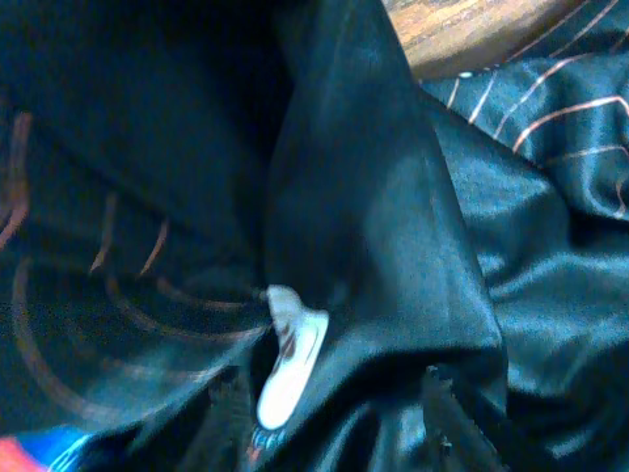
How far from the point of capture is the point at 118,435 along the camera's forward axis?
0.11 metres

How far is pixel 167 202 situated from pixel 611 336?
0.13 metres

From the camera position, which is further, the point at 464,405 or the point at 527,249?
the point at 527,249

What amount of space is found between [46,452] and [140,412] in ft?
0.07

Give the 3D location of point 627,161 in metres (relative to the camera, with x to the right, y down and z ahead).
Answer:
(0.087, -0.021, 0.113)

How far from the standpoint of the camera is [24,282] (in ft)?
0.33

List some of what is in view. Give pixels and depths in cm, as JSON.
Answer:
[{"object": "white tag", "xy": [286, 374], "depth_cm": 10.4}]

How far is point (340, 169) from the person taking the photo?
3.89 inches

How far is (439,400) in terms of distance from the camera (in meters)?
0.08

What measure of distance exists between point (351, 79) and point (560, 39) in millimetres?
61

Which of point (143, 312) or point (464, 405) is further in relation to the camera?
point (143, 312)

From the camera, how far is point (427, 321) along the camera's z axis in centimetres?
10.6

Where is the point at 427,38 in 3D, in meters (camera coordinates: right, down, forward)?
(0.030, -0.052, 0.111)

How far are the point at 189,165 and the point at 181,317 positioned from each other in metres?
0.04

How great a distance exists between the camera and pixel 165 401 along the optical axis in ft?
0.35

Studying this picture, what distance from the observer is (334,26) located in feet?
0.31

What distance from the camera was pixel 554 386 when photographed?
0.12 m
